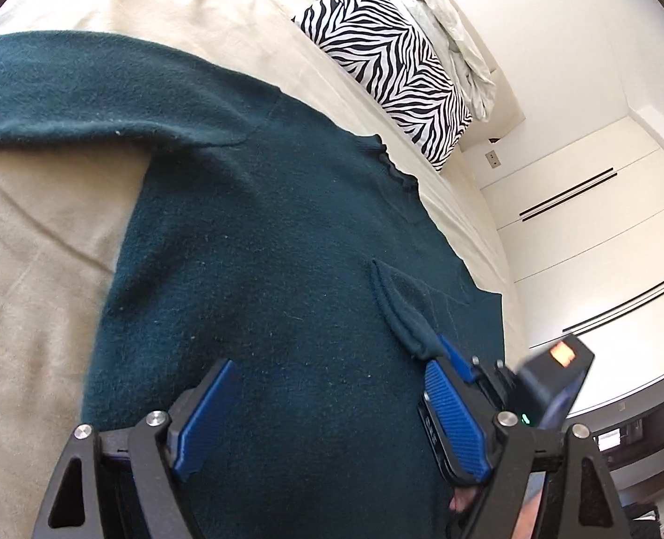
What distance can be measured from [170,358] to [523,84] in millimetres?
2334

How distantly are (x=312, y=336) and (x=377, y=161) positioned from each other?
0.265 metres

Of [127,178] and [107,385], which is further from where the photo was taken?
[127,178]

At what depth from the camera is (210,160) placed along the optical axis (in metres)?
0.152

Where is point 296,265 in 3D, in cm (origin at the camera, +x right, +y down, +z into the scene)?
(-2.3, -0.2, 18.1)

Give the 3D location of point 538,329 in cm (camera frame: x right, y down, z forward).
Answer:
(133.9, 37.0, 148.8)

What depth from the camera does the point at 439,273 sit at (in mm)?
371

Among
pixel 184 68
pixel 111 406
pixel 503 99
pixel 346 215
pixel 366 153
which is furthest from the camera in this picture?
pixel 503 99

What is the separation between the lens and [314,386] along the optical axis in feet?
0.504

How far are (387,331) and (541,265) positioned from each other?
199.2 centimetres

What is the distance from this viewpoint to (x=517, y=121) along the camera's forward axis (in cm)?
159.3

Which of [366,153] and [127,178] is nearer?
[127,178]

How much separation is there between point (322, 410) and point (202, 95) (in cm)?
22.7

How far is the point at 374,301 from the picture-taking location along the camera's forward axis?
23.3 cm

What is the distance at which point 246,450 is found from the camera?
0.358ft

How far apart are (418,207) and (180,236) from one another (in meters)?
0.355

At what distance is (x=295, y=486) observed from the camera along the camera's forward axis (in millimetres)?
115

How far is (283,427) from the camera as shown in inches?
5.07

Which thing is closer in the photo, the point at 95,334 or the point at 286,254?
the point at 95,334

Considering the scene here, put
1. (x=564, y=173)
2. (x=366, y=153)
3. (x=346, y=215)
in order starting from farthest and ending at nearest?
1. (x=564, y=173)
2. (x=366, y=153)
3. (x=346, y=215)

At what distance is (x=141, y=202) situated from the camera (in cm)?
11.8

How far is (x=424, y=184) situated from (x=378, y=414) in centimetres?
47.7

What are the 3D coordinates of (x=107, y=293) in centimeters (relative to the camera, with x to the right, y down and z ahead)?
(-9.5, 0.9, 9.5)
